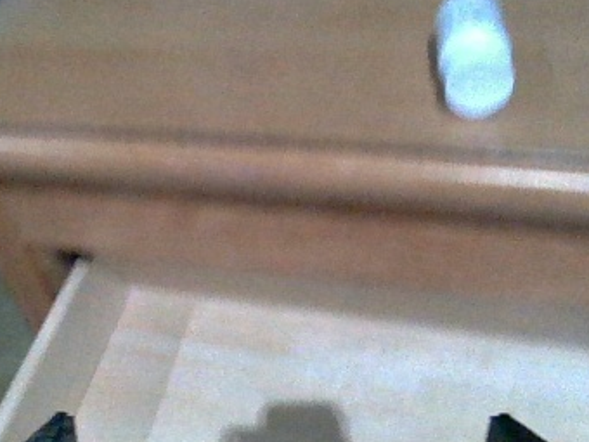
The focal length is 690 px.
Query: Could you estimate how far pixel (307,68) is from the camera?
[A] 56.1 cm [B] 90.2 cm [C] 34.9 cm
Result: [C] 34.9 cm
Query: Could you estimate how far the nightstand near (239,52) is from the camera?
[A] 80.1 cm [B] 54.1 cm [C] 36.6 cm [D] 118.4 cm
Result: [C] 36.6 cm
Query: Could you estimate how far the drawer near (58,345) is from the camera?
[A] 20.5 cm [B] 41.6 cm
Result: [B] 41.6 cm
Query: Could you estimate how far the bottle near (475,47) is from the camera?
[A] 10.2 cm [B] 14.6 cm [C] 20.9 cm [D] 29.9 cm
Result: [D] 29.9 cm
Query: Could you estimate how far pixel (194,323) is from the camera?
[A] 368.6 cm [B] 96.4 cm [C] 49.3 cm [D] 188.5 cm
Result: [C] 49.3 cm
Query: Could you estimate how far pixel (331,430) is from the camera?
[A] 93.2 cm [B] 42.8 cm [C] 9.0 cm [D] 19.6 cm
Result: [B] 42.8 cm
